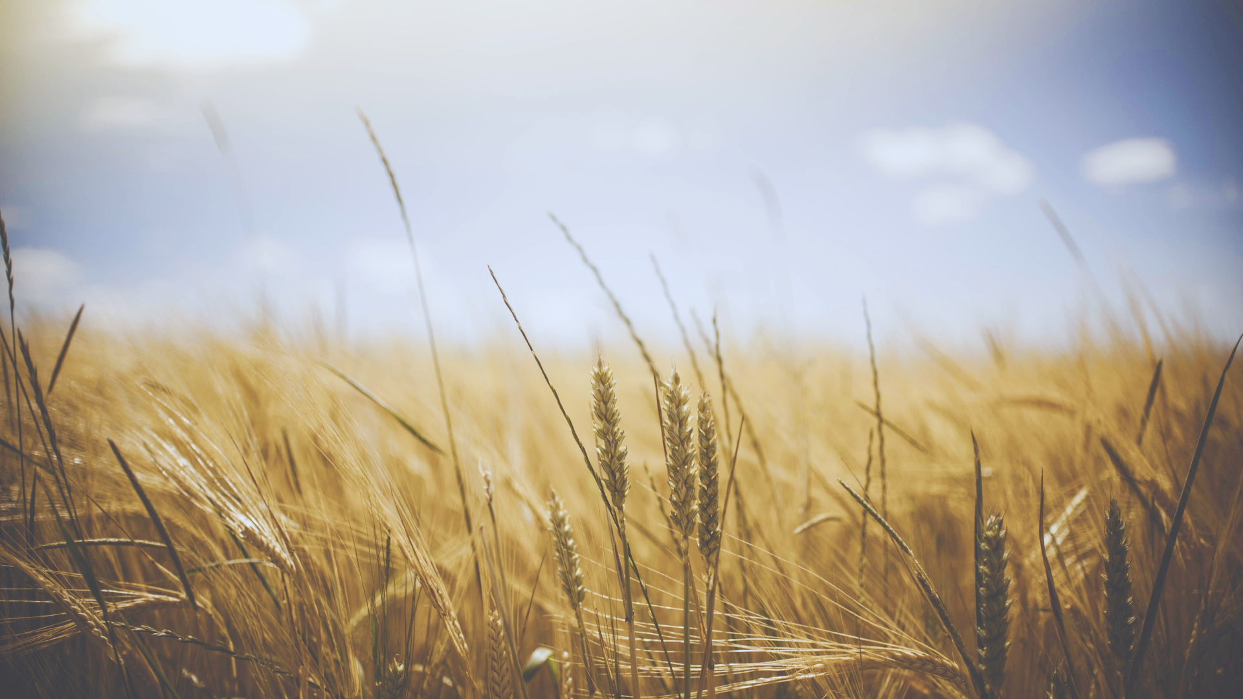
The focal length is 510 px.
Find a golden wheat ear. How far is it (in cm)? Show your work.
Pixel: (709, 484)
Endpoints: (706, 392), (710, 569)
Span in pixels = √((710 - 706)² + (569 - 392)²) = 177 px
Physical span ≈ 8.8 cm
Distance from the camera = focal length × physical span / span in pixels = 510 × 8.8 / 177 = 25.4 cm
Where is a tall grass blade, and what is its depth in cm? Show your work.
Pixel: (156, 524)
Endpoints: (109, 439), (198, 607)
Span in pixels = √((198 - 109)² + (607 - 439)²) = 190 px
Physical span ≈ 10.0 cm
Distance from the camera = focal length × physical span / span in pixels = 510 × 10.0 / 190 = 26.8 cm
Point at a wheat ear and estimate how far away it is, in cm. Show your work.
Pixel: (994, 602)
Endpoints: (994, 515), (994, 690)
Span in pixels = 690 - 515 = 175 px
Physical span ≈ 8.9 cm
Distance from the camera = focal length × physical span / span in pixels = 510 × 8.9 / 175 = 25.9 cm
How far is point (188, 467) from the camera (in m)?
0.343
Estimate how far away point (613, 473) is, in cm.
24.8
